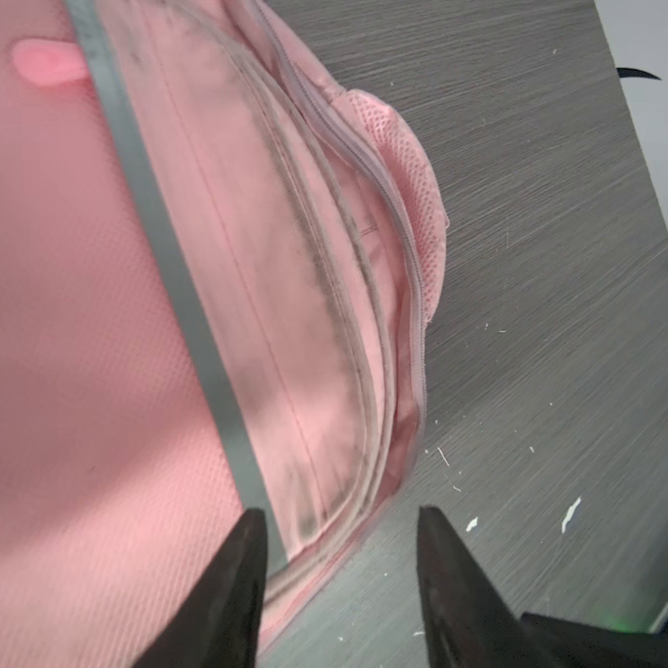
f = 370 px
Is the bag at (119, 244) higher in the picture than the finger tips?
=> yes
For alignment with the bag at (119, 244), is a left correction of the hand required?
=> yes
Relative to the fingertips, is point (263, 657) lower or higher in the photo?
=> lower
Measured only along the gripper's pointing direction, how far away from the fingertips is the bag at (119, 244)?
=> 6.3 cm
